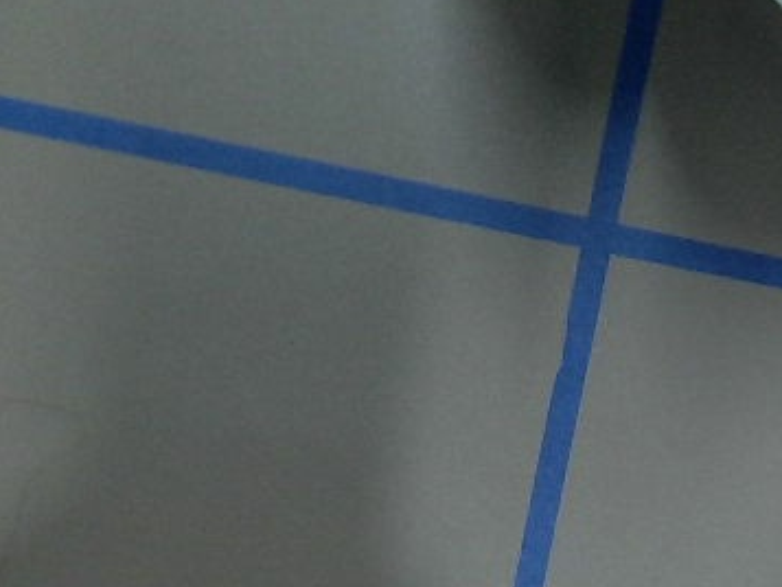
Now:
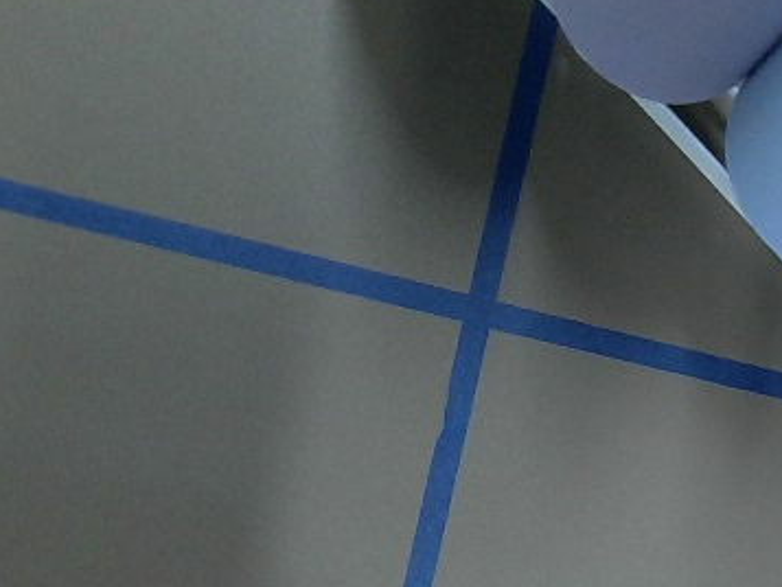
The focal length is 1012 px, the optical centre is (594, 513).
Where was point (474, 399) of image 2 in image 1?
[595, 332]
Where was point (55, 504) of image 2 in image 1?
[167, 455]
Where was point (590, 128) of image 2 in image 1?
[717, 24]
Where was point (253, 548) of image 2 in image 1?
[367, 497]
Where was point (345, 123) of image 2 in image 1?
[450, 35]
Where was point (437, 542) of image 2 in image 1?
[558, 487]
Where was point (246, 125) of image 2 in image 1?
[347, 44]
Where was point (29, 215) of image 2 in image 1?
[129, 153]
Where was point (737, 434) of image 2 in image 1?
out of view
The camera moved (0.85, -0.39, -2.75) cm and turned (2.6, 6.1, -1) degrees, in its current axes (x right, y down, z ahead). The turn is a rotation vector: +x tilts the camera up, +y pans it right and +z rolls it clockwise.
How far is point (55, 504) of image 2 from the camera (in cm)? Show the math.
Same point in image 1: (167, 455)
Lens distortion: small
With the camera's turn undone = (167, 455) rotated by (-2.6, -6.1, 1) degrees = (35, 490)
Parallax in x = 35 - 55 = -20 px
Pixels from centre = 35 - 594 = -559 px
Depth = (focal length * move right - pixels from centre * move ahead) / parallax = (1012 * 0.85 - (-559) * (-2.75)) / (-20) = (860.2 - 1537.25) / (-20) = -677.05 / (-20) = 33.9 cm
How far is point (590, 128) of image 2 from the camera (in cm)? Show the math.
Same point in image 1: (717, 24)
Lens distortion: small
With the camera's turn undone = (717, 24) rotated by (-2.6, -6.1, 1) degrees = (615, 84)
Parallax in y = 84 - 128 = -44 px
Pixels from centre = 84 - 513 = -429 px
Depth = (focal length * move down - pixels from centre * move ahead) / parallax = (1012 * (-0.39) - (-429) * (-2.75)) / (-44) = (-394.68 - 1179.75) / (-44) = -1574.43 / (-44) = 35.8 cm
